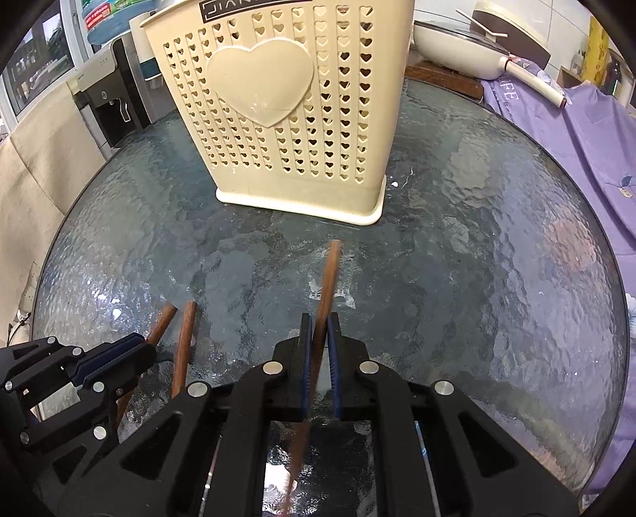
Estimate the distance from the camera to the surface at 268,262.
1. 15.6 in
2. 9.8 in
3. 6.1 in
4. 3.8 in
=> 3
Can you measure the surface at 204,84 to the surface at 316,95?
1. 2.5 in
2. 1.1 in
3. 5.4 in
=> 1
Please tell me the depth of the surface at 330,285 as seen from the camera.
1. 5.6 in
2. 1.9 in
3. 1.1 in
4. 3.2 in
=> 1
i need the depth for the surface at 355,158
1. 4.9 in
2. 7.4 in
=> 1
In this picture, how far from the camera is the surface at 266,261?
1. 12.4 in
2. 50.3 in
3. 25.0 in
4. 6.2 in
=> 4
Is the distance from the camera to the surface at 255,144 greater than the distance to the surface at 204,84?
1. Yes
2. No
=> 1
